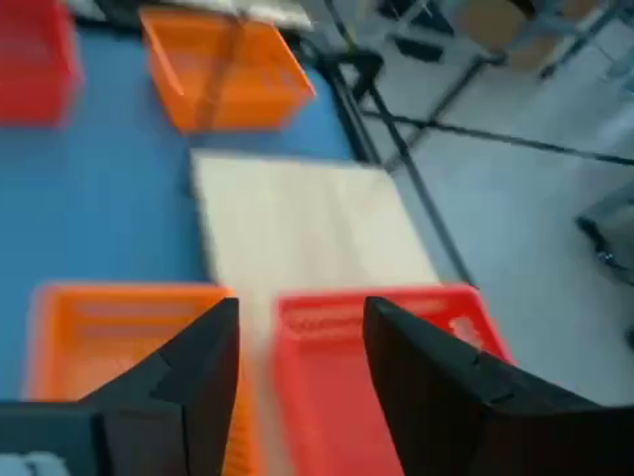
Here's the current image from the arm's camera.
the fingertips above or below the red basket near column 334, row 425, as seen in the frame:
above
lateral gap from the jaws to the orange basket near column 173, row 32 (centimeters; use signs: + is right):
-10
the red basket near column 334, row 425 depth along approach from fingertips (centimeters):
11
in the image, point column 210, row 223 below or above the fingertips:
above
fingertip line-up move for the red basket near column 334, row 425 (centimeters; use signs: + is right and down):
4, 14
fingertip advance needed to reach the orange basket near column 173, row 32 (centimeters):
38
